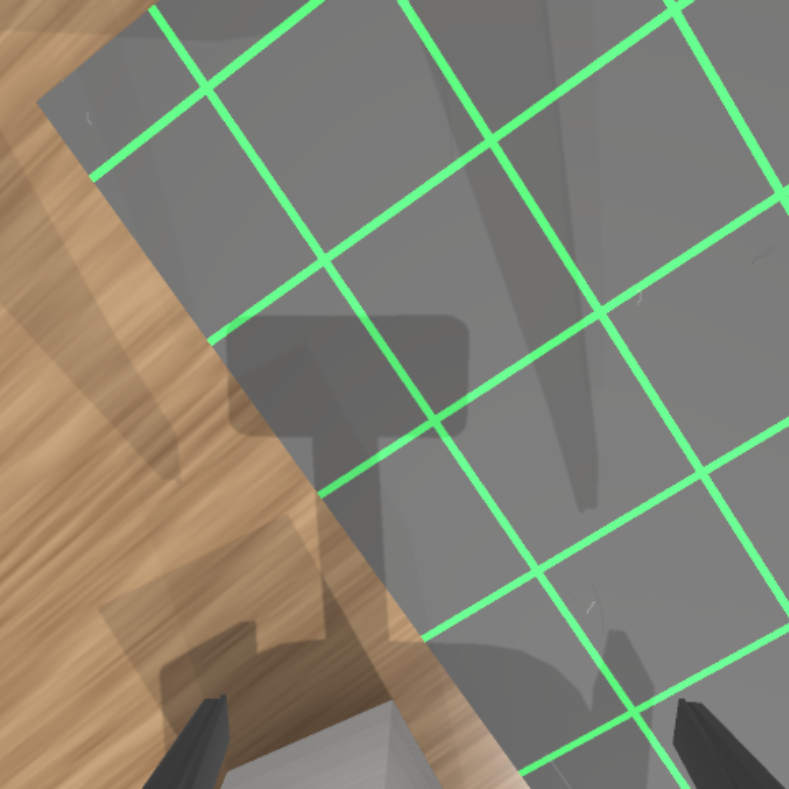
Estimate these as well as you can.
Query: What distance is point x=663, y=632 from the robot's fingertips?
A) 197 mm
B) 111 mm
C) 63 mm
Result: C
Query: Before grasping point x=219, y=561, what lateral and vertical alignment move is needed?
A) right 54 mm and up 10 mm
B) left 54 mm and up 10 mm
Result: B
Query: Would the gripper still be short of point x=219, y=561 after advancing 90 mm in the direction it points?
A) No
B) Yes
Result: A
